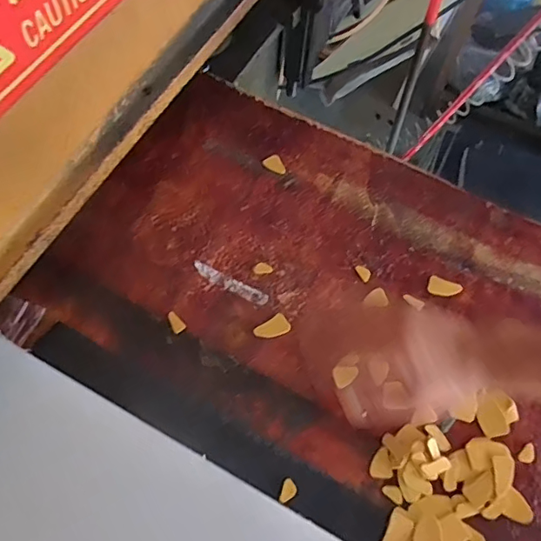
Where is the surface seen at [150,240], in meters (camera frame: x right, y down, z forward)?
(-0.135, -0.034, 0.581)

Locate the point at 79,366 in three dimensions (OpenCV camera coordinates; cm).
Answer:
(-18.9, 9.5, 51.0)

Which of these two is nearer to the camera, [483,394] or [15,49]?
[15,49]

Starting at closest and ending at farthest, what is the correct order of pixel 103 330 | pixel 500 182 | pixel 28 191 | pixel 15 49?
pixel 15 49
pixel 28 191
pixel 103 330
pixel 500 182

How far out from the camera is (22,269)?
18.80 inches

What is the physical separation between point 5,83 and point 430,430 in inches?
19.04

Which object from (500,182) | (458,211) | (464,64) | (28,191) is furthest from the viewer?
(464,64)

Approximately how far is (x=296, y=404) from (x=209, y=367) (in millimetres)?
95

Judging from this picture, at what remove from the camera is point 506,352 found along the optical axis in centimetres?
44.2

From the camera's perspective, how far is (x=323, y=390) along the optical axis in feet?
1.710

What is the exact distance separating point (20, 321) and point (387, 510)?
0.408 meters

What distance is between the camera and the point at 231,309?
21.92 inches

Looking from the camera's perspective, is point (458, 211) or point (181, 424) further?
point (458, 211)

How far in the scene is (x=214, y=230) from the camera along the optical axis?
1.963 ft

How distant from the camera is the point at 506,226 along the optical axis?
0.626 metres

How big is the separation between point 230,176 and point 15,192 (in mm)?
254

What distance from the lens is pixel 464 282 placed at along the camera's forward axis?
0.586m

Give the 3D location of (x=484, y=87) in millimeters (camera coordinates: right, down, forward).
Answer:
(706, -602, 1691)

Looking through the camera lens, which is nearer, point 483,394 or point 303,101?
point 483,394

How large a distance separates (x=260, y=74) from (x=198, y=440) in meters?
0.629

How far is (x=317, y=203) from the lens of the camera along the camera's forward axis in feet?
2.053

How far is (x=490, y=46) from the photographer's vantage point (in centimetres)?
187.2

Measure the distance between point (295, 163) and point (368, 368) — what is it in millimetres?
278
